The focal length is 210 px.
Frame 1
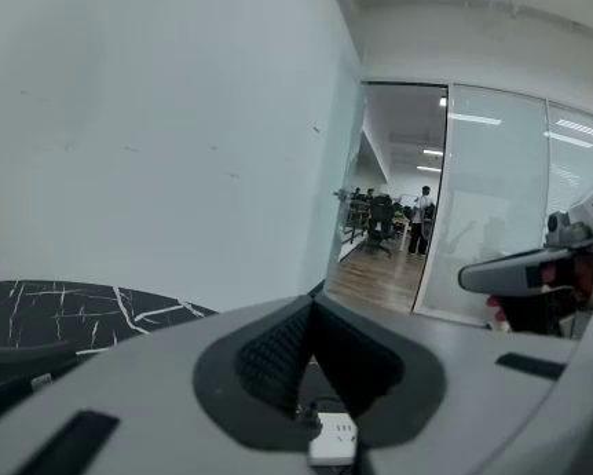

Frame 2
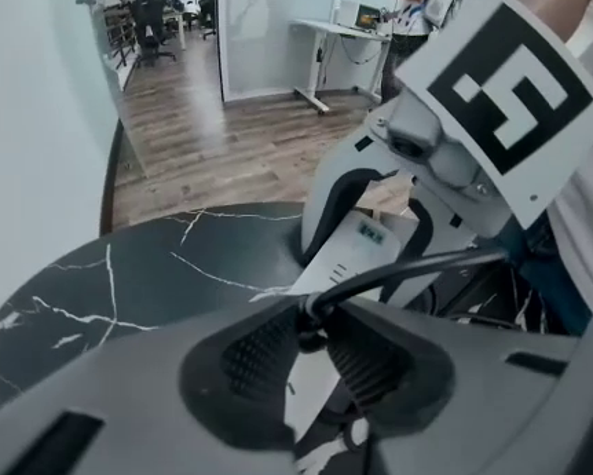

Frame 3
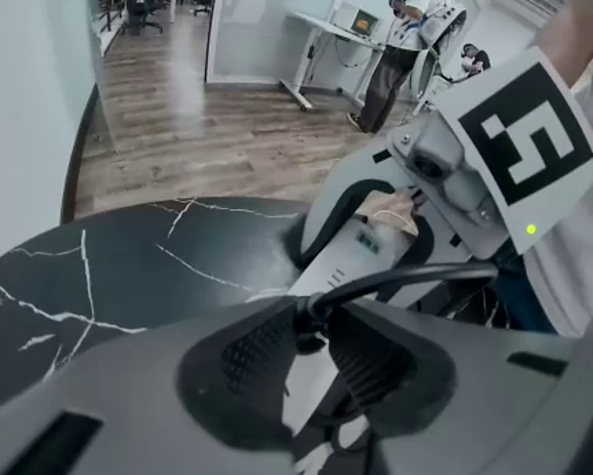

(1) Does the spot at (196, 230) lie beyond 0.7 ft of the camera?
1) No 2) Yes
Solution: 1)
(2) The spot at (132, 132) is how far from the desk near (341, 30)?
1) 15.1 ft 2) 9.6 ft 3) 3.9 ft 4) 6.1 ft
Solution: 4)
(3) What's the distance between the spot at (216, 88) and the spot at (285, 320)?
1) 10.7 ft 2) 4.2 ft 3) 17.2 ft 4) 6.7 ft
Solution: 4)
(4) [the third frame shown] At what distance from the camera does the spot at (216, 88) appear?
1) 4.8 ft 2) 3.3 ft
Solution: 1)
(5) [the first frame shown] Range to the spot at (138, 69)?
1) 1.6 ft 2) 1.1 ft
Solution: 2)
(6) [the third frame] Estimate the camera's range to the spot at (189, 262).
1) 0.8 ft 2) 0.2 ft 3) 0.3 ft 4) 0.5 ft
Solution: 4)
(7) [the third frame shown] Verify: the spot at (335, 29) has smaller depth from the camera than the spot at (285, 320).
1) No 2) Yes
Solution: 1)
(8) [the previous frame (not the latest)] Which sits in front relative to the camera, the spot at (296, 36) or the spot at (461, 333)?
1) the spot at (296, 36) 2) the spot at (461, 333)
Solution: 2)
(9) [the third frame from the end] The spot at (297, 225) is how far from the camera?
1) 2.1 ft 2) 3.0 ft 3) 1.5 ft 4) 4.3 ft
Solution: 4)
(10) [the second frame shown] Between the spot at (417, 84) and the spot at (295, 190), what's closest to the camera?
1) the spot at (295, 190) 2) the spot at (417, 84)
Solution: 2)
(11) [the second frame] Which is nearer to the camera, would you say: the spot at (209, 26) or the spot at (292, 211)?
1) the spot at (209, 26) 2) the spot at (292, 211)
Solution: 2)
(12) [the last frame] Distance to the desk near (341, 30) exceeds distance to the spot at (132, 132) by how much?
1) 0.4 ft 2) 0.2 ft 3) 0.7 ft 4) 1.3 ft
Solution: 3)
